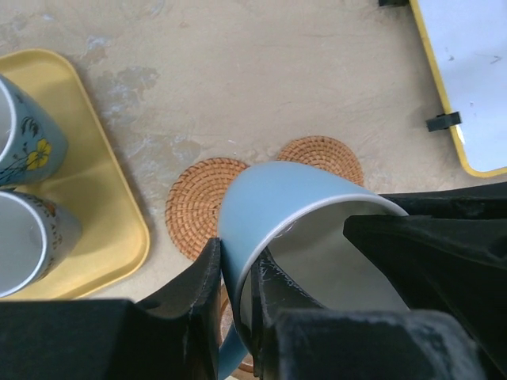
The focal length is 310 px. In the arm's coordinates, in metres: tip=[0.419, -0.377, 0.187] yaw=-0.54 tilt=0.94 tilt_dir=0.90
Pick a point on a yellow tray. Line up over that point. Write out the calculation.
Yellow tray: at (89, 184)
Spot straight below the gripper: (240, 244)
Gap right in the picture: about -0.121 m
Gap up in the picture: about 0.045 m
Picture right, in the arm's axes = (cos(yaw), sin(yaw)) = (cos(-0.54), sin(-0.54)) = (0.858, -0.514)
Picture up, in the arm's axes = (-sin(yaw), cos(yaw)) = (0.514, 0.858)
Move = gap right * picture right + gap up * picture up = -0.121 * (0.858, -0.514) + 0.045 * (0.514, 0.858) = (-0.081, 0.101) m
Target = tip + move = (0.419, -0.377) + (-0.081, 0.101) = (0.338, -0.276) m
Distance to move = sqrt((-0.081)^2 + 0.101^2) = 0.129 m
Lined up before moving (within 0.02 m)? 0.129 >= 0.02, so no
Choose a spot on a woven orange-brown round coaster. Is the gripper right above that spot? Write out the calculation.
Woven orange-brown round coaster: at (196, 194)
Spot straight below the gripper: (240, 244)
Gap right in the picture: about -0.023 m
Gap up in the picture: about 0.037 m
Picture right, in the arm's axes = (cos(yaw), sin(yaw)) = (cos(-0.54), sin(-0.54)) = (0.858, -0.514)
Picture up, in the arm's axes = (-sin(yaw), cos(yaw)) = (0.514, 0.858)
Move = gap right * picture right + gap up * picture up = -0.023 * (0.858, -0.514) + 0.037 * (0.514, 0.858) = (-0.001, 0.044) m
Target = tip + move = (0.419, -0.377) + (-0.001, 0.044) = (0.418, -0.333) m
Distance to move = sqrt((-0.001)^2 + 0.044^2) = 0.044 m
Lined up (within 0.02 m)? 0.044 >= 0.02, so no
